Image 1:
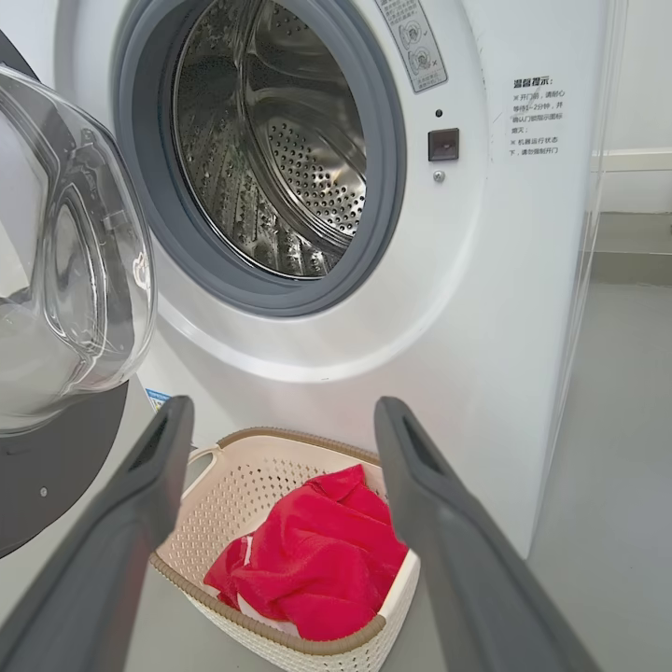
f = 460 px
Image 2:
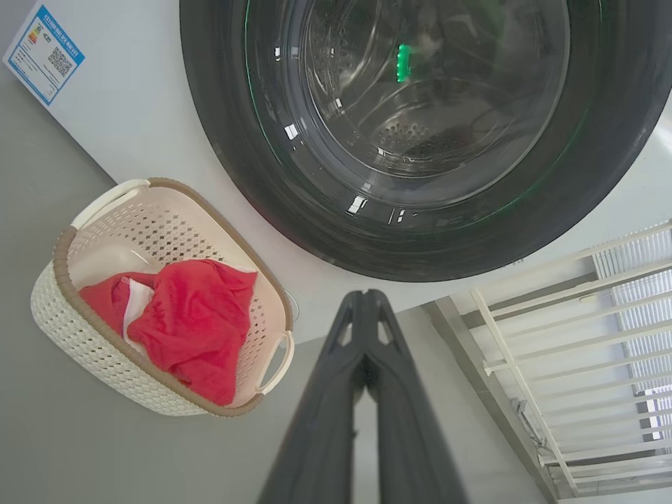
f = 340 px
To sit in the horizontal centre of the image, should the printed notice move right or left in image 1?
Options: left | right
left
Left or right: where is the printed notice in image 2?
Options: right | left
left
